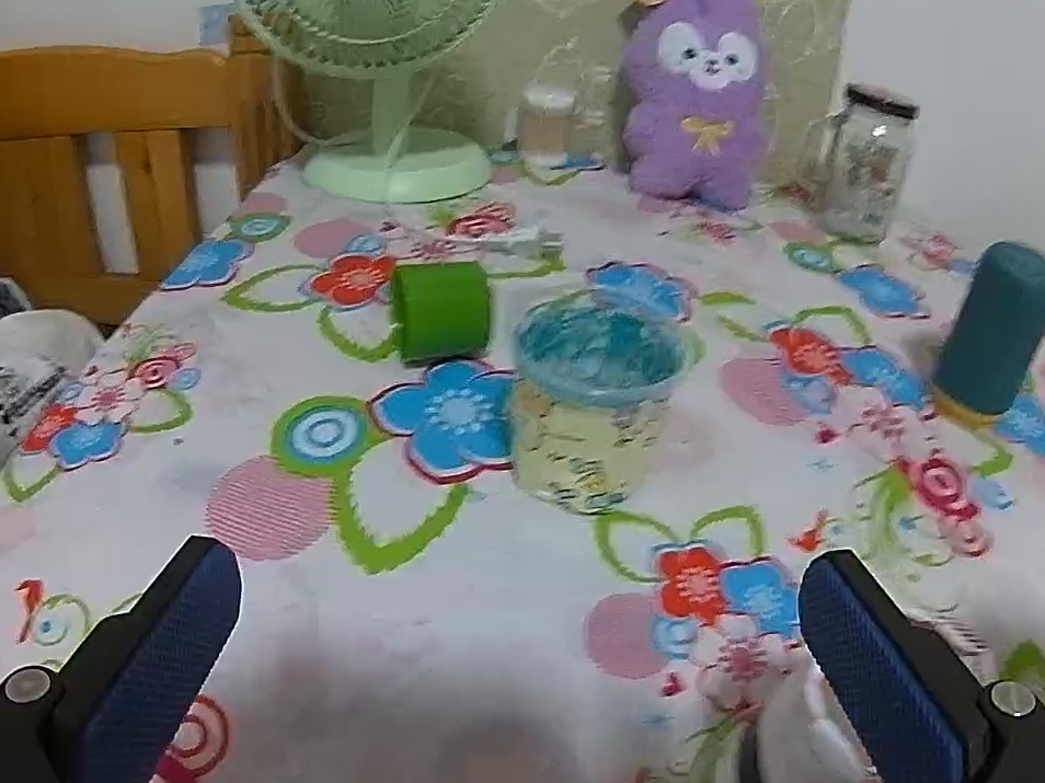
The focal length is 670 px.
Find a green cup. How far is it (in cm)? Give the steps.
Location: (444, 311)
Edges: (441, 261), (441, 363)
Span in pixels = 363 − 261 = 102 px
Actual span ≈ 5.3 cm
Distance = focal length × actual span / span in pixels = 670 × 5.3 / 102 = 34.8 cm
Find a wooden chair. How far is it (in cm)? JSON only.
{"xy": [71, 158], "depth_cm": 66.5}
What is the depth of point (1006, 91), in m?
0.594
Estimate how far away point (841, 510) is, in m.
0.286
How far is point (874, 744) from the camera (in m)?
0.075
